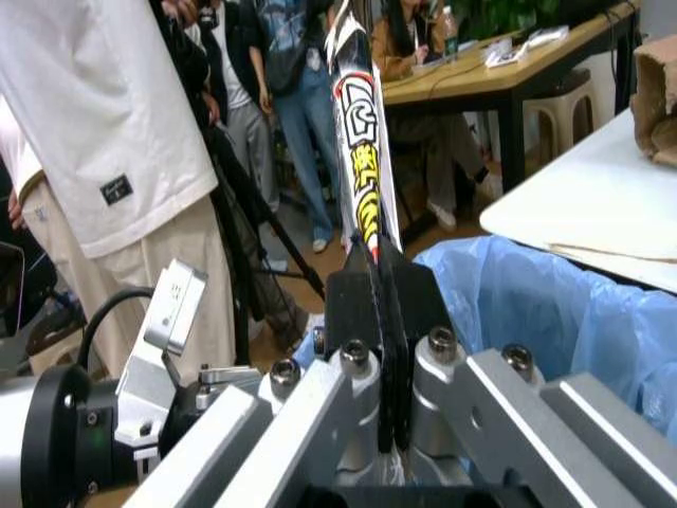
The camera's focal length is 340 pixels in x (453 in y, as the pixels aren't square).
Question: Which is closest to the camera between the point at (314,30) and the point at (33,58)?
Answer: the point at (33,58)

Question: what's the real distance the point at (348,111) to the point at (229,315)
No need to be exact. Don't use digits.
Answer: six hundred seventy-seven millimetres

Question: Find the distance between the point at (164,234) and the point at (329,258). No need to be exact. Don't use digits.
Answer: one thousand six hundred seventy-nine millimetres

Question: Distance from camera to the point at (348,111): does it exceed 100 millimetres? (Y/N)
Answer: Y

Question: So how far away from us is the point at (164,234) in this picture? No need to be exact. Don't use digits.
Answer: six hundred eighty-nine millimetres

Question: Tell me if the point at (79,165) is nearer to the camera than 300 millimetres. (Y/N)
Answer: N

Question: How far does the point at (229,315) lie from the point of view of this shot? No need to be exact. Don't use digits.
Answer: seven hundred seventy-three millimetres

